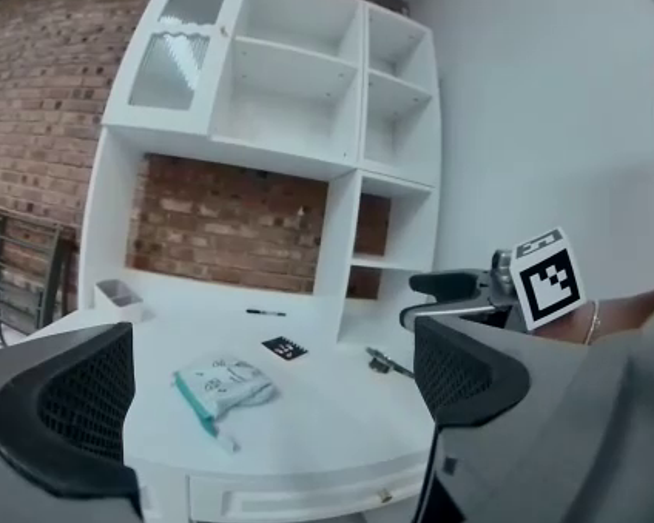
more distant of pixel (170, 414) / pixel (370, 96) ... pixel (370, 96)
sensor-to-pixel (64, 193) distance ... 53.9 centimetres
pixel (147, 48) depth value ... 33.8 centimetres
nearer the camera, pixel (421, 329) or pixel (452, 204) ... pixel (421, 329)
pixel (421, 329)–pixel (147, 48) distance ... 81.8 centimetres
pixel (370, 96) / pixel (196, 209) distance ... 76.5 centimetres
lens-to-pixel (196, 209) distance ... 75.1 centimetres
